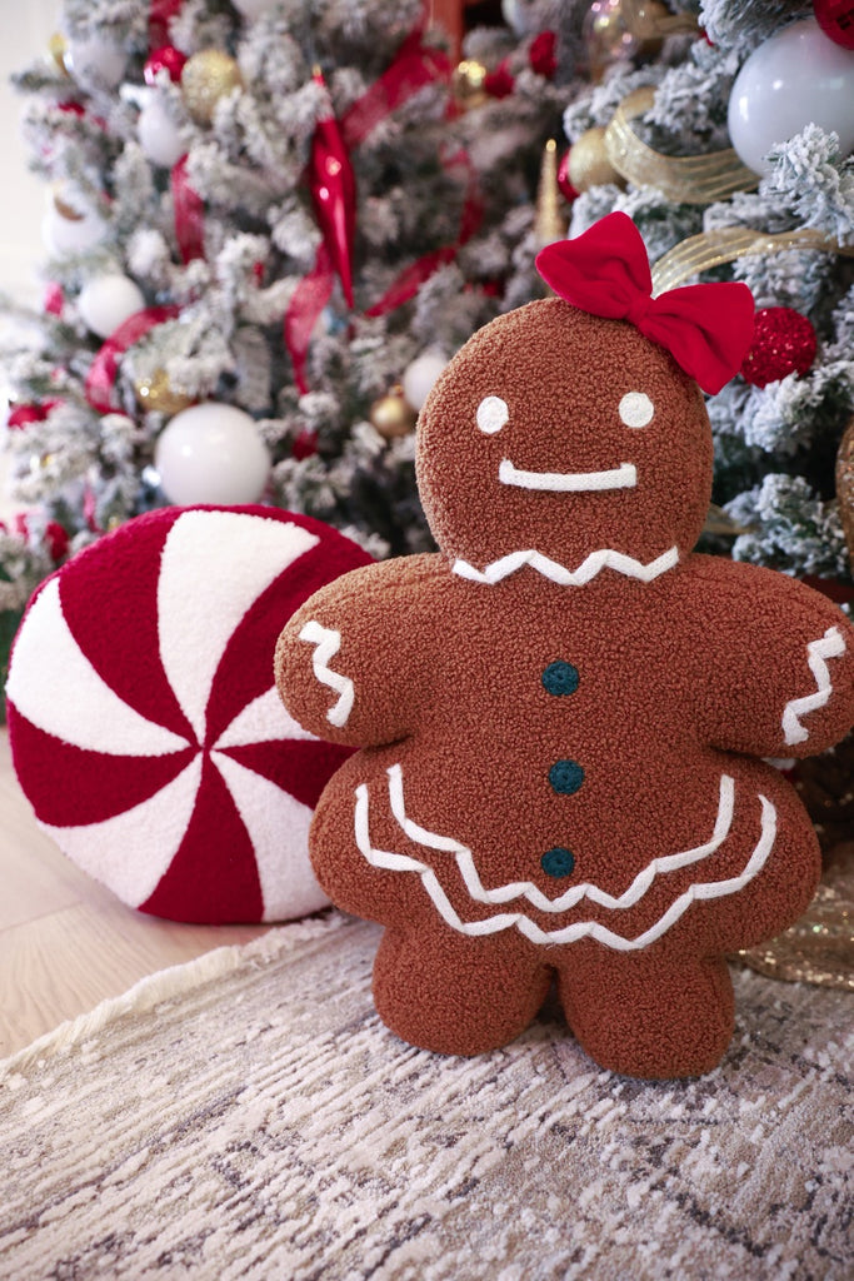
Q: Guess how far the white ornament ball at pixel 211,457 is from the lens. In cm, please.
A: Around 103.8 centimeters.
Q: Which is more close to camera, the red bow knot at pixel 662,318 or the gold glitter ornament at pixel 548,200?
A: The red bow knot is in front.
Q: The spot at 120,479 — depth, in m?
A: Maybe 1.114 meters.
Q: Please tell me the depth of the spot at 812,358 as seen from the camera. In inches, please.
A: Somewhere near 30.4 inches.
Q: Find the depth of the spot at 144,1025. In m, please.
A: I'd say 0.716 meters.
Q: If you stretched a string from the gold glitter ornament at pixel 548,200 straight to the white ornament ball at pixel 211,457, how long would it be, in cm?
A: Around 38.1 centimeters, point to point.
